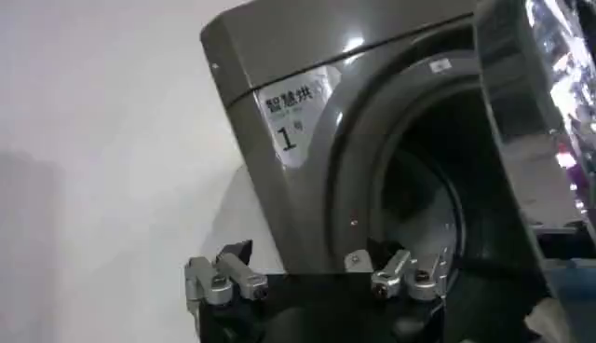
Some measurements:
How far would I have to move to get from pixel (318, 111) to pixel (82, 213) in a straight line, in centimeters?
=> Roughly 100.6 centimeters.
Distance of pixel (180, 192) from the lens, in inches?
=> Roughly 42.9 inches.
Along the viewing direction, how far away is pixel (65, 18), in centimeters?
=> Roughly 117.1 centimeters.
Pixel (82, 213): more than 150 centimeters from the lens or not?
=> No.
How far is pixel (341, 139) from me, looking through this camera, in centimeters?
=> Roughly 42.0 centimeters.
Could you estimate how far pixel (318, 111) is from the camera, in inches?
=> Roughly 16.8 inches.
